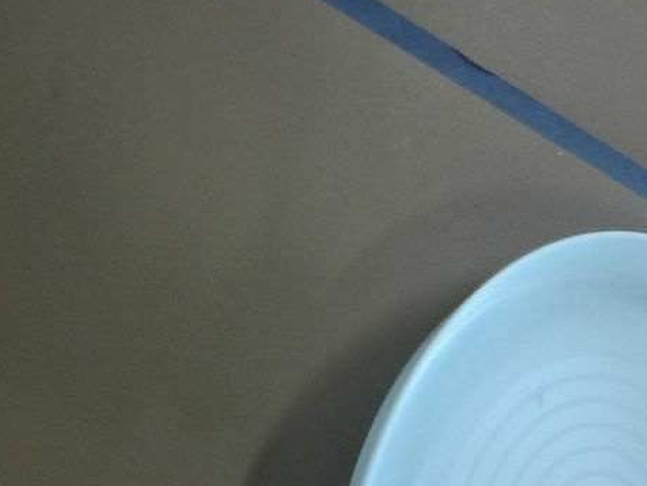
the spot at [450, 334] camera distance	18.1 cm
the spot at [183, 206] camera distance	17.2 cm
the spot at [162, 350] camera distance	16.7 cm
the spot at [632, 141] camera distance	22.6 cm
